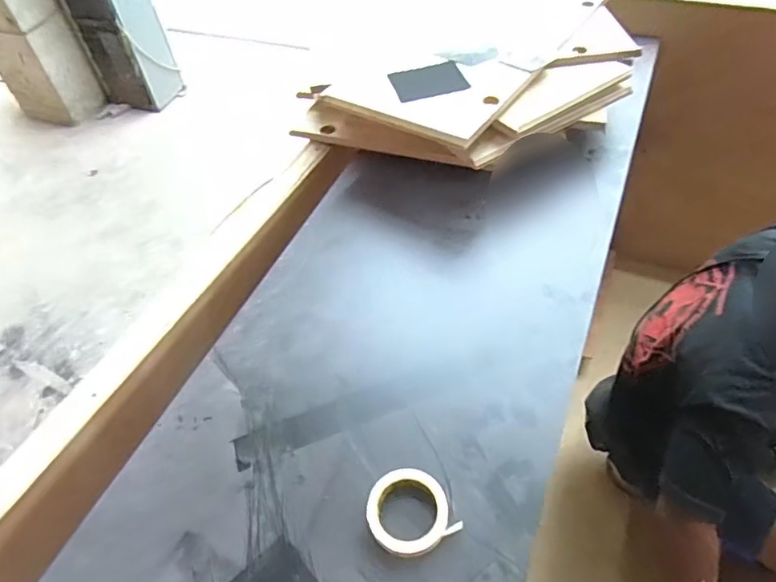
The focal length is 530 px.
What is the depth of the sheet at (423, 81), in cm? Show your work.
Opposite edges: (394, 89), (463, 74)
True span ≈ 13.7 cm
Span in the image = √((463 − 394)² + (89 − 74)²) = 71 px
Depth = focal length × true span ÷ span in the image = 530 × 13.7 ÷ 71 = 102.3 cm
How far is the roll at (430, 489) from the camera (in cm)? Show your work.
Opposite edges: (383, 475), (429, 552)
True span ≈ 11.4 cm
Span in the image = √((429 − 383)² + (552 − 475)²) = 90 px
Depth = focal length × true span ÷ span in the image = 530 × 11.4 ÷ 90 = 67.1 cm
